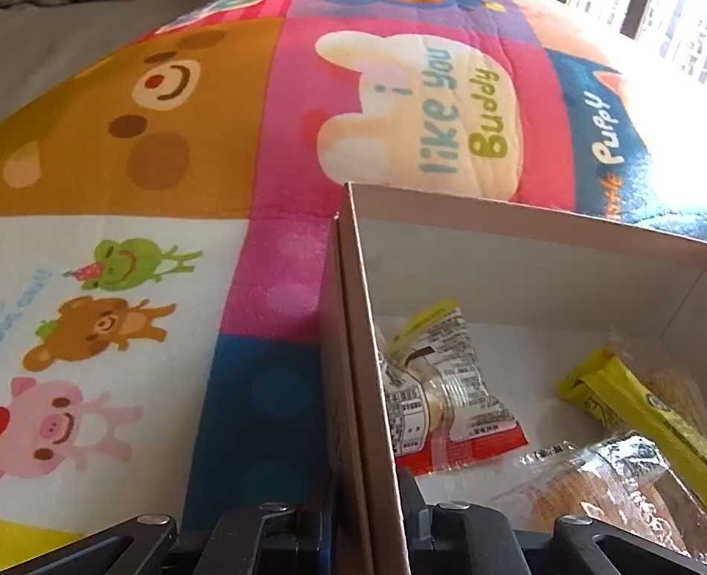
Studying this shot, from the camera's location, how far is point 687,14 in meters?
2.189

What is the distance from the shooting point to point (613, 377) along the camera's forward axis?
220 mm

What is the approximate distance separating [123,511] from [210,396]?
0.189 feet

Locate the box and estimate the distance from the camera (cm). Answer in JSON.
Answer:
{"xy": [514, 226], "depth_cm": 22.7}

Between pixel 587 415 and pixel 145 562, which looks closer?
pixel 145 562

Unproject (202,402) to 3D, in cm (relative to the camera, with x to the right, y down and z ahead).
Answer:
(-5.8, 4.3, 20.4)

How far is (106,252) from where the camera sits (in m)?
0.289

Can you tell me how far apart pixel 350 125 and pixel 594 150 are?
0.167m

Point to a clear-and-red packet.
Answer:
[439, 398]

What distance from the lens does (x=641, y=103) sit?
38.8 centimetres

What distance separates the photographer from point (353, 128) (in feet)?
1.080

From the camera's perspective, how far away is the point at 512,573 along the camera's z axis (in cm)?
7.1

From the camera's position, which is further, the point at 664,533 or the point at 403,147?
the point at 403,147

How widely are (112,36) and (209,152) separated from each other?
646mm

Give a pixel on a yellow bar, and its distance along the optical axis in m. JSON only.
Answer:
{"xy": [691, 459], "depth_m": 0.174}

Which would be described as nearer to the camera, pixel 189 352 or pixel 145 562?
pixel 145 562

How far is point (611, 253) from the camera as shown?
0.781 feet

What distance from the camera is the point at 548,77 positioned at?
14.72 inches

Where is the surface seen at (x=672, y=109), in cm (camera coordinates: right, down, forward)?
(26.5, -15.6, 39.8)

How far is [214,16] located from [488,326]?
0.343 meters
